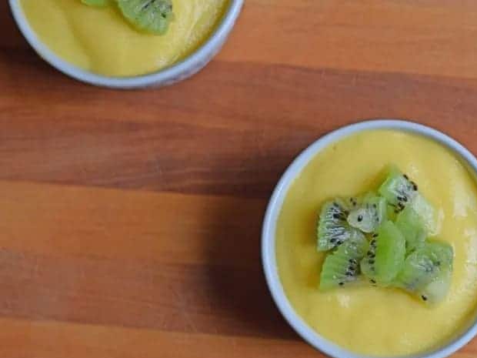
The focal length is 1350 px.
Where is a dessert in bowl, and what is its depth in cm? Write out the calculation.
Location: (387, 245)
Edges: (318, 142), (456, 347)
Size in pixels = sqrt((456 - 318)^2 + (347 - 142)^2) = 247 px
Real size ≈ 9.1 cm
Distance = focal length * real size / size in pixels = 1350 * 9.1 / 247 = 49.7 cm
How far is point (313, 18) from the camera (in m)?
0.550
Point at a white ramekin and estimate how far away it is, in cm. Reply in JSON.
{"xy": [324, 342], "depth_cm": 49.4}
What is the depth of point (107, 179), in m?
0.550
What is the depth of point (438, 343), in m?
0.497
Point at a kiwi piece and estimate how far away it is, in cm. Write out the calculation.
Location: (385, 255)
Edges: (376, 284), (393, 223)
Size in pixels = sqrt((393 - 376)^2 + (284 - 223)^2) = 63 px
Real size ≈ 2.2 cm
Distance = focal length * real size / size in pixels = 1350 * 2.2 / 63 = 47.1 cm
